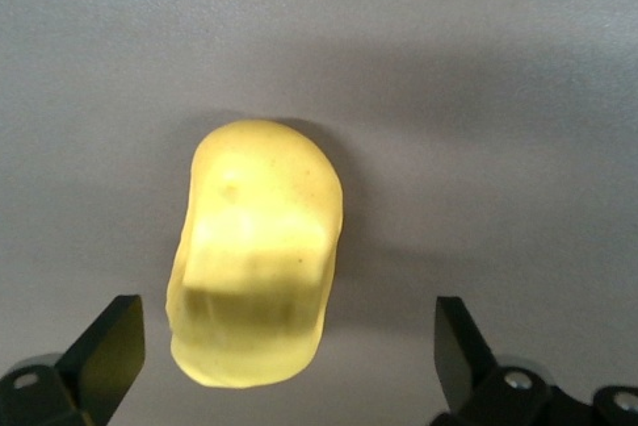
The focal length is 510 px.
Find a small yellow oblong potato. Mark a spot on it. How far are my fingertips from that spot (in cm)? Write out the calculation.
Where the fingertips would meet: pixel (289, 331), depth: about 16.4 cm
Small yellow oblong potato: pixel (255, 260), depth: about 15.6 cm
Ahead = object depth - fingertip depth = 15.6 - 16.4 = -0.8 cm
Right of the fingertips: about -1.0 cm
Down from the fingertips: about -2.5 cm
Straight-line distance = sqrt(ahead^2 + right^2 + down^2) = sqrt((-0.8)^2 + (-1.0)^2 + (-2.5)^2) = 2.8 cm
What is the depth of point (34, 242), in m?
0.202
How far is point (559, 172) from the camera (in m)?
0.182
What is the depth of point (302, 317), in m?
0.161
